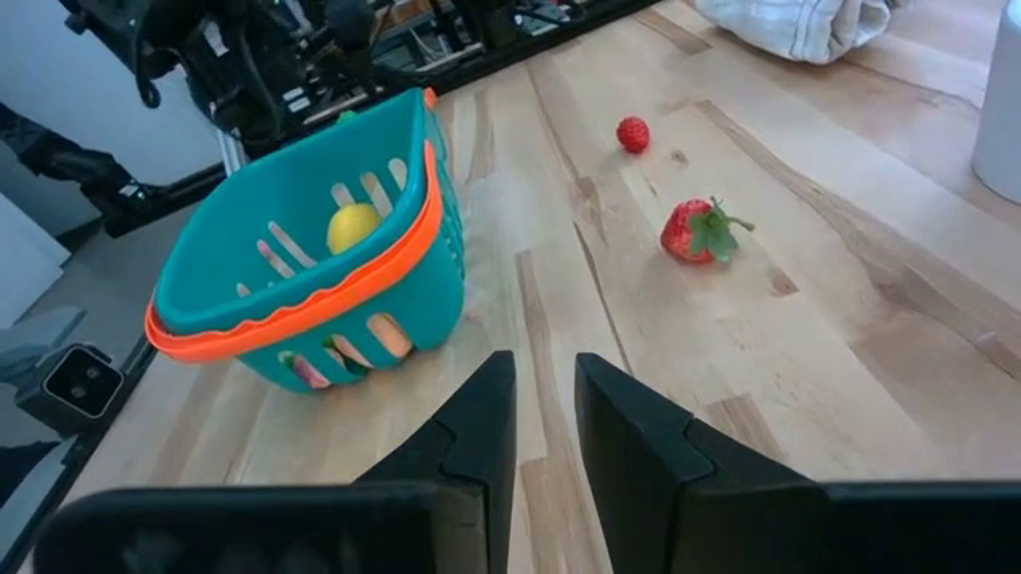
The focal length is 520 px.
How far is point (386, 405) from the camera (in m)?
0.290
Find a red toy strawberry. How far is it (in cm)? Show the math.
Position in the image: (696, 239)
Edges: (673, 213), (731, 253)
Size in pixels = √((731 − 673)² + (253 − 213)²) = 70 px
Real size ≈ 3.6 cm
Depth = focal length × real size ÷ size in pixels = 520 × 3.6 ÷ 70 = 26.7 cm
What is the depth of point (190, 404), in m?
0.362
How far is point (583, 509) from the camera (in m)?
0.205
